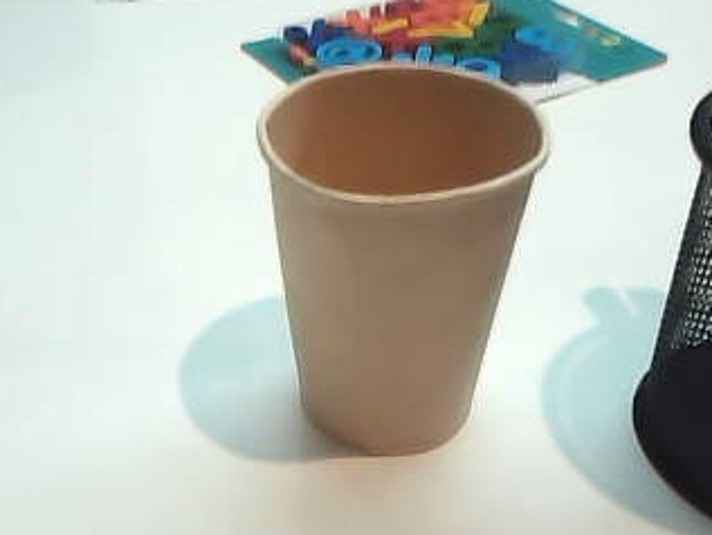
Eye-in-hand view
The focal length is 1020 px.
<question>Does the paper cup stretch wider than 0.14 m? Reply YES or NO.</question>
<answer>NO.</answer>
<question>What's your best estimate of how long the paper cup is? Tell me briefly.</question>
<answer>That's around 0.108 m.</answer>
<question>Estimate depth: the paper cup. Tell me briefly.</question>
<answer>The camera is 0.303 m from the paper cup.</answer>
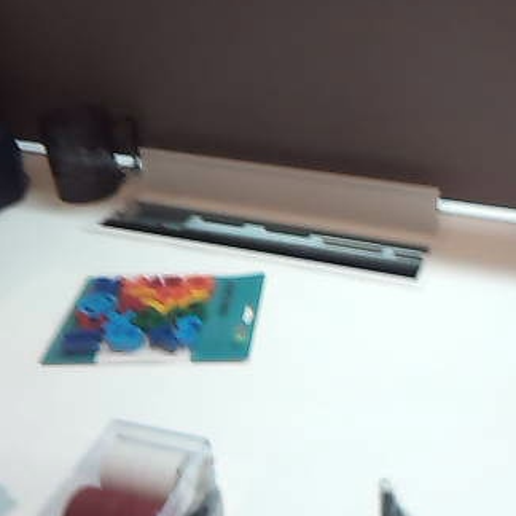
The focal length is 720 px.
<question>What's your best estimate of how long the colourful card at <123, 317> is? Tell me briefly.</question>
<answer>That's around 0.173 m.</answer>
<question>Estimate depth: the colourful card at <123, 317>. Tell me briefly.</question>
<answer>The camera is 0.655 m from the colourful card at <123, 317>.</answer>
